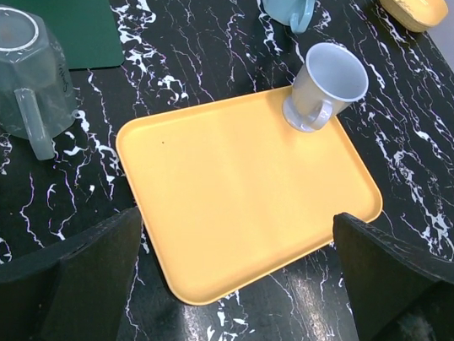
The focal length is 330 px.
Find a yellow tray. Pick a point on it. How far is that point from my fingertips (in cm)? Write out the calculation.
Where the fingertips would meet: pixel (239, 220), depth ≈ 14.9 cm
Yellow tray: pixel (239, 192), depth ≈ 39.7 cm
Forward = object depth − fingertip depth = 39.7 − 14.9 = 24.8 cm
Right of the fingertips ≈ -0.3 cm
Down from the fingertips ≈ -0.2 cm
Straight-line distance = √(forward² + right² + down²) = √(24.8² + (-0.3)² + (-0.2)²) = 24.8 cm
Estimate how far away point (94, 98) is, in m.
0.388
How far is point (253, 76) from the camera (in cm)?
48.1
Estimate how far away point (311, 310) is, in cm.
37.2
